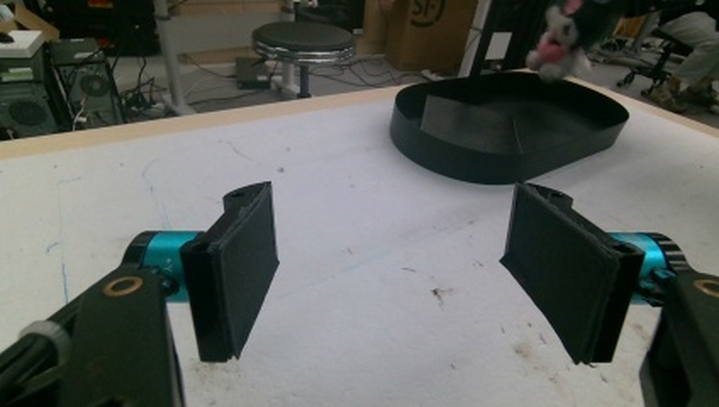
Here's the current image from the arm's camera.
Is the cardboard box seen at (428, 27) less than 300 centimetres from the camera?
Yes.
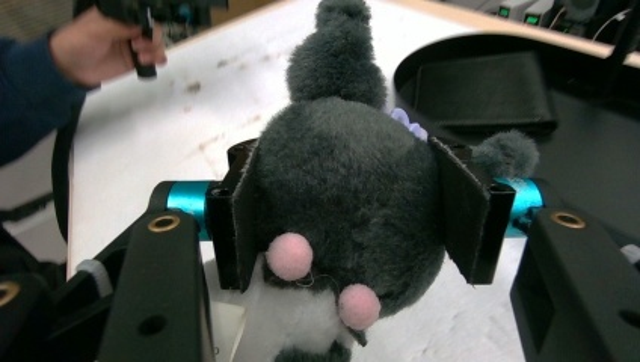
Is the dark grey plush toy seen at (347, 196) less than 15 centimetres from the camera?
Yes.
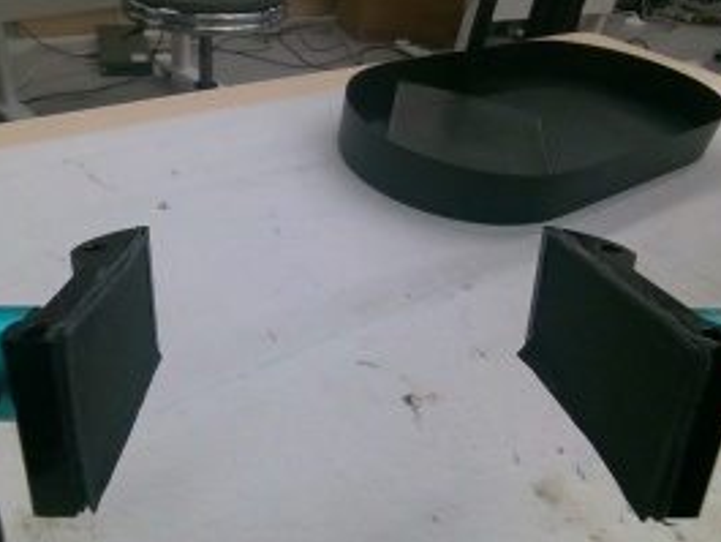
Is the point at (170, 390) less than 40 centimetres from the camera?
Yes.
